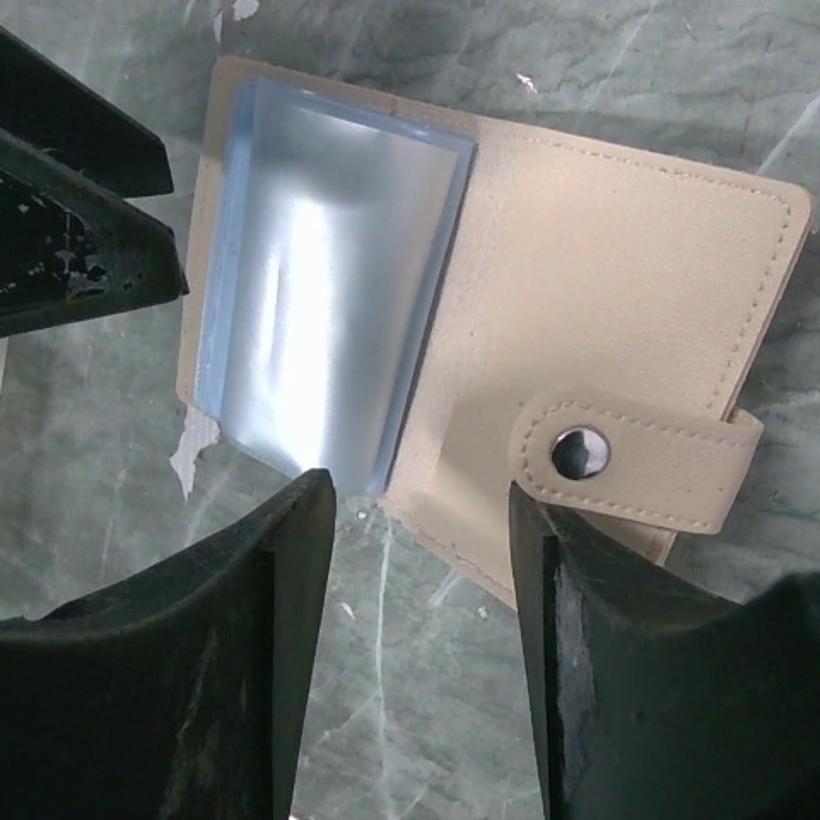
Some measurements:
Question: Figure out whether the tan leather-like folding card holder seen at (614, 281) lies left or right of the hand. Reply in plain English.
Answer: My answer: right.

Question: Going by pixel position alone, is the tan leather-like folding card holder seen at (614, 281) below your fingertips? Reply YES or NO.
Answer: NO.

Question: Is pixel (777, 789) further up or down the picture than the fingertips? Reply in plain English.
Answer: Pixel (777, 789) is further down in the picture.

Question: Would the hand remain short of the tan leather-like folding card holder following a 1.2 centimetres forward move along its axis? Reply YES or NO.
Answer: YES

